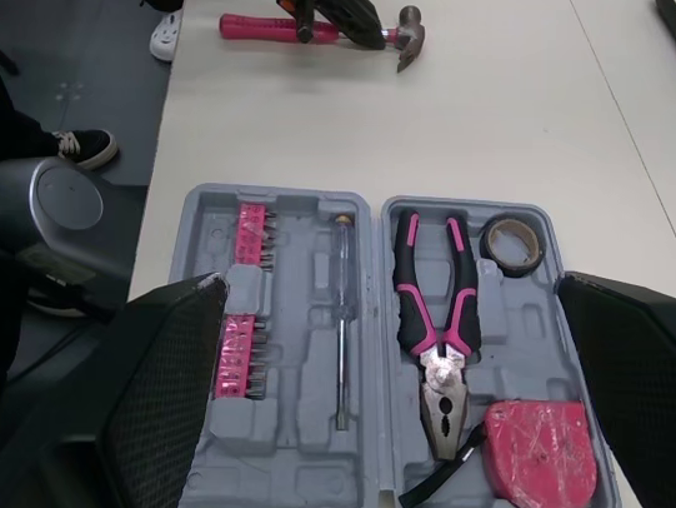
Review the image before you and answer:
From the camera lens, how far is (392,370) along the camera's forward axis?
10.69 inches

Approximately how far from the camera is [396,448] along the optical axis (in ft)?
0.827

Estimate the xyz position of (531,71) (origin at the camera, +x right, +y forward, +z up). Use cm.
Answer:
(17.9, 43.8, 16.8)

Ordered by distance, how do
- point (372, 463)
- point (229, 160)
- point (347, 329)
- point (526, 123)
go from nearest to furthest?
1. point (372, 463)
2. point (347, 329)
3. point (229, 160)
4. point (526, 123)

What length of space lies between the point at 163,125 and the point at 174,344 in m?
0.328

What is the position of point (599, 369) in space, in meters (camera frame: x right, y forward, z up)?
(0.046, 0.085, -0.021)

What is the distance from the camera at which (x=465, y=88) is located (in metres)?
0.416

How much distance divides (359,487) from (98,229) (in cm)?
30.1

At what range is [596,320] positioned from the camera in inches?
3.35

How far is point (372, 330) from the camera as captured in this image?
0.280 metres

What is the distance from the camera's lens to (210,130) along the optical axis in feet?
1.205

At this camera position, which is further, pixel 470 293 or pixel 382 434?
pixel 470 293

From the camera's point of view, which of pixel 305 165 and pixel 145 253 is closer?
pixel 145 253

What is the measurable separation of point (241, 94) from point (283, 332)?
0.674 feet

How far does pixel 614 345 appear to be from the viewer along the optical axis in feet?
0.258

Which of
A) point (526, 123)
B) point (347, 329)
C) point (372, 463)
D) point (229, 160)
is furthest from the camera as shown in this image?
point (526, 123)

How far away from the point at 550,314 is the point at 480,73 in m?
0.234

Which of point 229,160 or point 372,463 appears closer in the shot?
point 372,463

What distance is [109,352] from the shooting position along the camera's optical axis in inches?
2.63

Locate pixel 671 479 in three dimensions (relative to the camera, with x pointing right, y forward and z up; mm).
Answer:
(46, 66, -31)

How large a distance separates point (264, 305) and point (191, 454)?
0.203 m

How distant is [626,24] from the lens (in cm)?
49.8

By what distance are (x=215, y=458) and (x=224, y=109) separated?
252mm
